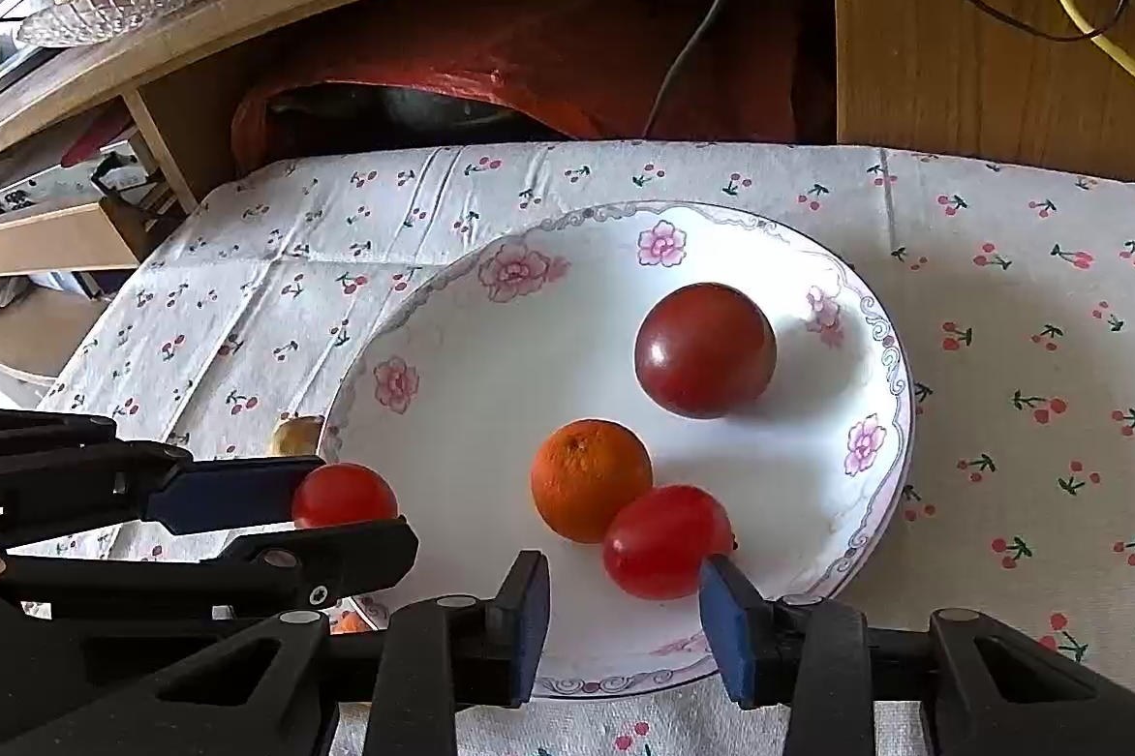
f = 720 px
- From the camera's view, which of left or right makes the statement 'the dark red tomato seen at 705,348 lies to the ___ of the brownish fruit seen at 297,436' true?
= right
- If the image were flipped left-to-right, on which side of the brownish fruit seen at 297,436 would the dark red tomato seen at 705,348 be, right or left?
= left
- Scanning the photo from top to bottom, do you reach the dark red tomato seen at 705,348 after the mandarin seen at 591,481?
= no
